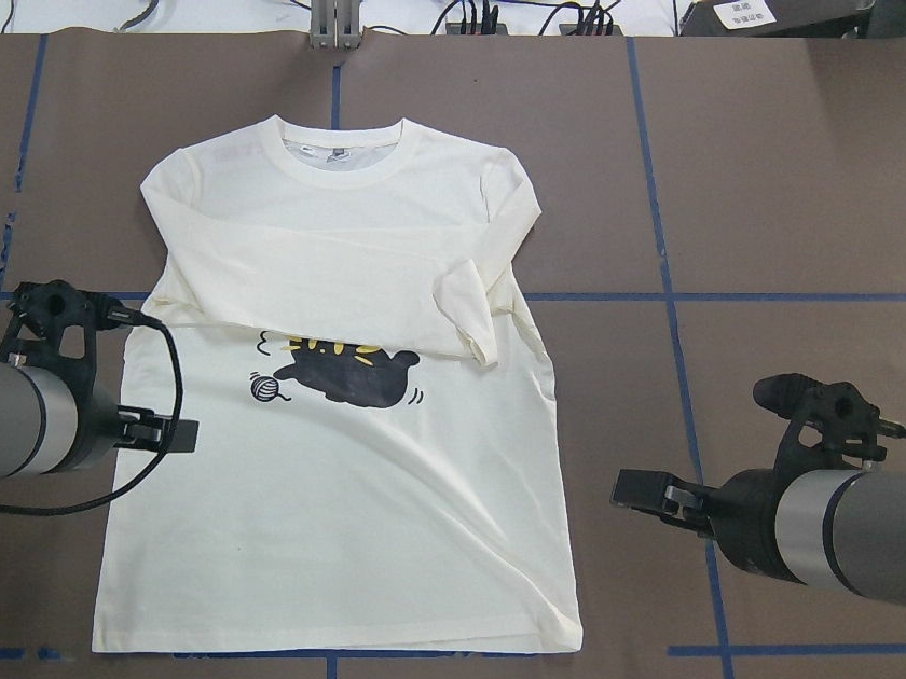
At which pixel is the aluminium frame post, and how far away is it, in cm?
(334, 24), 98.9 cm
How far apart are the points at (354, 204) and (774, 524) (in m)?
0.619
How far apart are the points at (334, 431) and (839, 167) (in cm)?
74.5
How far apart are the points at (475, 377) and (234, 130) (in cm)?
45.1
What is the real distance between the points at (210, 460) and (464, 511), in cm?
27.9
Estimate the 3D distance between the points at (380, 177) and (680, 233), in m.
0.379
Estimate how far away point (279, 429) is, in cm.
84.1
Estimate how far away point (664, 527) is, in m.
0.804
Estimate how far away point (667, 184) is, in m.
0.965
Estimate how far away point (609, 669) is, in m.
0.756
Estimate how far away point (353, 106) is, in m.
0.996
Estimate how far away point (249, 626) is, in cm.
76.4
